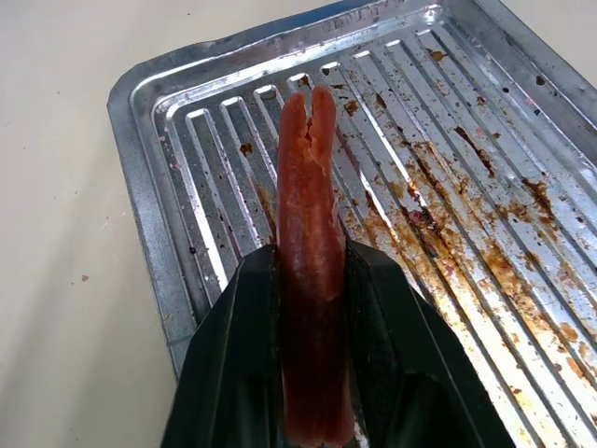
Input: From this vantage point, how far off is the surface at (x=21, y=294)?
Output: 107 mm
Input: Tell me which of the surface at (x=56, y=385) and the surface at (x=373, y=346) sits nearer to the lens.
Output: The surface at (x=373, y=346)
Input: Depth estimate for the surface at (x=135, y=25), please.
Output: 143 mm
Input: Tell me the distance from the viewpoint to the sausage located at (x=311, y=280).
Output: 84 mm
Input: Next: the surface at (x=298, y=375) or the surface at (x=423, y=176), which is closer to the camera?
Output: The surface at (x=298, y=375)
